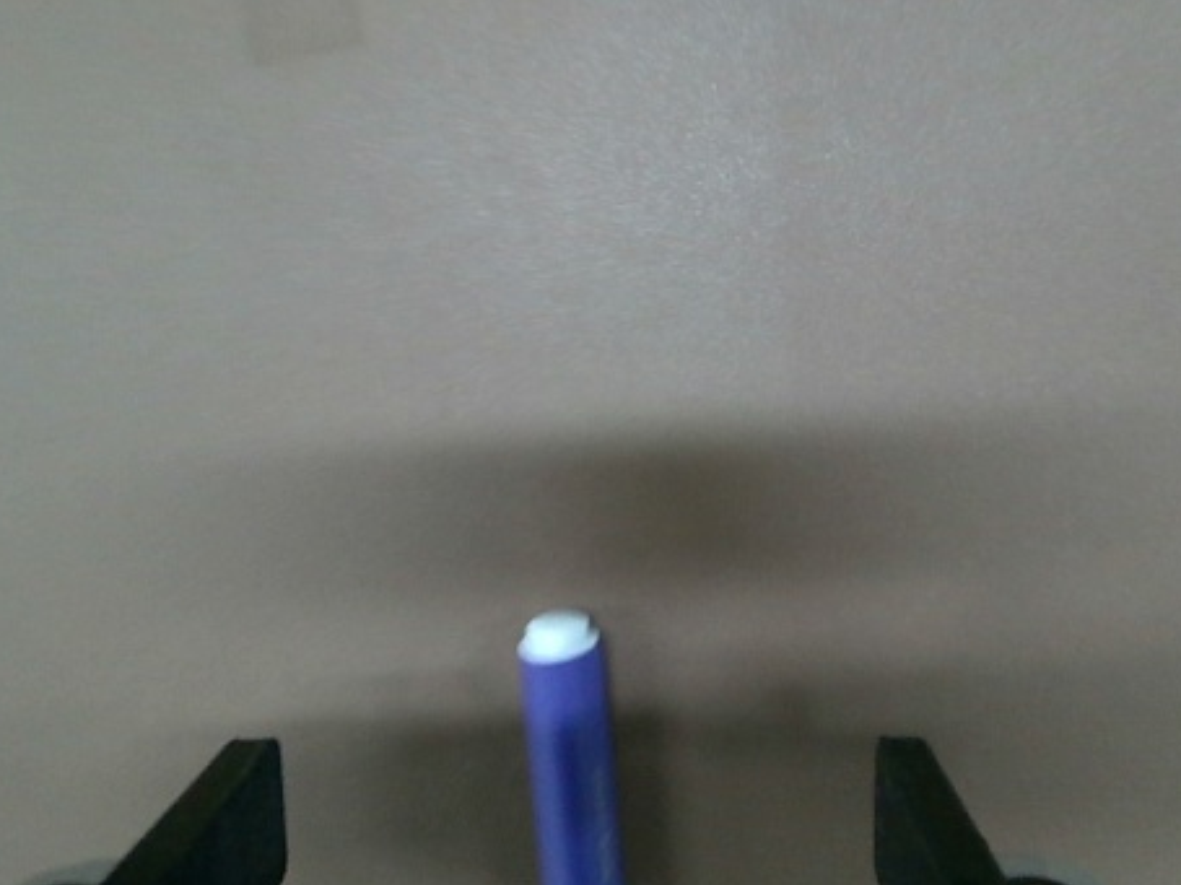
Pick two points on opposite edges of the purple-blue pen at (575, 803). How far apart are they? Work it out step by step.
Actual size ≈ 1.5 cm
Endpoints: (536, 807), (616, 799)
Size in pixels = √((616 − 536)² + (807 − 799)²) = 80 px
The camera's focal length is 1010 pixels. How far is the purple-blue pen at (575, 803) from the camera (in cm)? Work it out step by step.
Depth = focal length × actual size / size in pixels = 1010 × 1.5 / 80 = 18.9 cm
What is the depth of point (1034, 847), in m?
0.195
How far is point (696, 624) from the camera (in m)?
0.196
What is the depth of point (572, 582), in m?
0.197
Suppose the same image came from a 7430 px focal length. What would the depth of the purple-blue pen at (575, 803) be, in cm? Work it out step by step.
Depth = focal length × actual size / size in pixels = 7430 × 1.5 / 80 = 139.3 cm
